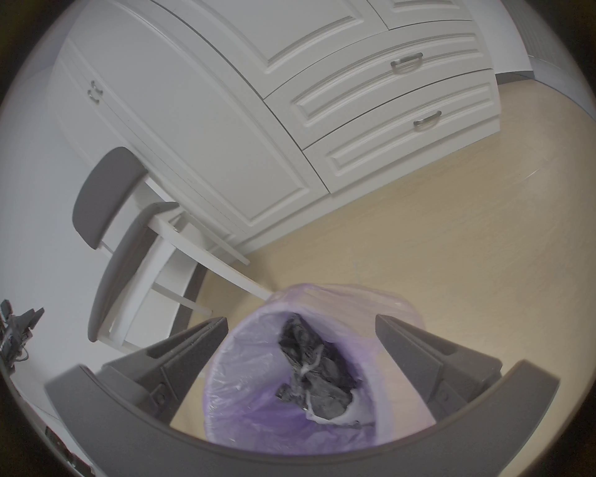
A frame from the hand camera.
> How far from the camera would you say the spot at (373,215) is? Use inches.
19.1 inches.
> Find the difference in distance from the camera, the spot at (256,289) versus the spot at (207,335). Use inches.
12.6 inches.
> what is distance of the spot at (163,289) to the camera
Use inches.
22.0 inches.
